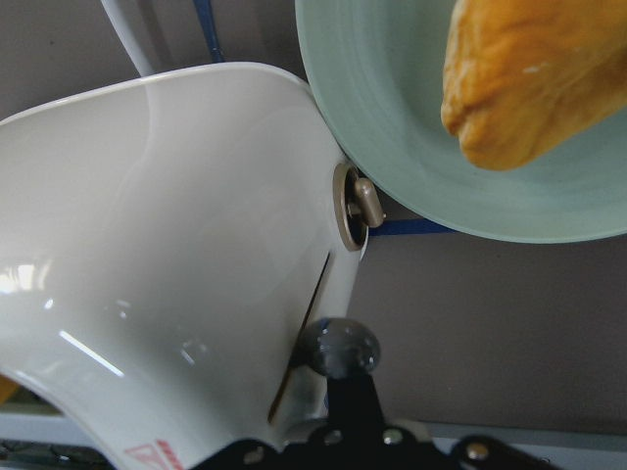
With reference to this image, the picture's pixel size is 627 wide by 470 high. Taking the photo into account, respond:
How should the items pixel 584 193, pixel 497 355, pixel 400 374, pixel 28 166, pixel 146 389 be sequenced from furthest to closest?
pixel 400 374
pixel 497 355
pixel 584 193
pixel 28 166
pixel 146 389

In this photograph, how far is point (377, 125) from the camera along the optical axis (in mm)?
208

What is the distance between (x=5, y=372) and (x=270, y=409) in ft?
0.22

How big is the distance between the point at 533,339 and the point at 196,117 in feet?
0.79

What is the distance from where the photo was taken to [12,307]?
0.10 metres

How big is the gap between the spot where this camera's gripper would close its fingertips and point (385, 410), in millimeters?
229

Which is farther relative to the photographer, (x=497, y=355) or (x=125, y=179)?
(x=497, y=355)

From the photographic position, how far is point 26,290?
0.10m

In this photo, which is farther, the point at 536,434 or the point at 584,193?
the point at 536,434

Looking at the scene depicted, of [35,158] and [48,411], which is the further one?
[35,158]

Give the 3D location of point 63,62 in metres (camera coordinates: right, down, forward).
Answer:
(-0.137, -0.091, 0.241)

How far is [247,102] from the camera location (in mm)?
177

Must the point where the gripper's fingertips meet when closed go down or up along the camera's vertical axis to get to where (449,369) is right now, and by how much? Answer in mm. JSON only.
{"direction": "down", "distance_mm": 37}

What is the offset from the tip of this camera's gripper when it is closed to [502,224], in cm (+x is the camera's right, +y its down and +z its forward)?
(7.5, -6.3, 5.4)

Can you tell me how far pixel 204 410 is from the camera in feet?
0.36

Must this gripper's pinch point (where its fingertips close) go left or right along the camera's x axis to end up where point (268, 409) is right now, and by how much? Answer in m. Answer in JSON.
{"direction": "left", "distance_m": 0.025}

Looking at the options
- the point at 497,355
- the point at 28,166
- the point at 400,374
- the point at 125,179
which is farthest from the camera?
the point at 400,374

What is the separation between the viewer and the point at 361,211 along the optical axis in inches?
7.89

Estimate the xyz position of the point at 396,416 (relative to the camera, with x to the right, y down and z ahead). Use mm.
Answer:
(63, 150, 368)

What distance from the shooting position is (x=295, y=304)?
0.478 ft

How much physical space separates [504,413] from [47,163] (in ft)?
1.09

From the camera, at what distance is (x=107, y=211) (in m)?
0.12

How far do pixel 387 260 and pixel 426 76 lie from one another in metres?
0.11

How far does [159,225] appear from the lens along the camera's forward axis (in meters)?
0.12

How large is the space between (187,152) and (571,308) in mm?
233

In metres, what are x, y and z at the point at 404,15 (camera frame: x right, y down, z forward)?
(0.035, -0.090, 0.188)
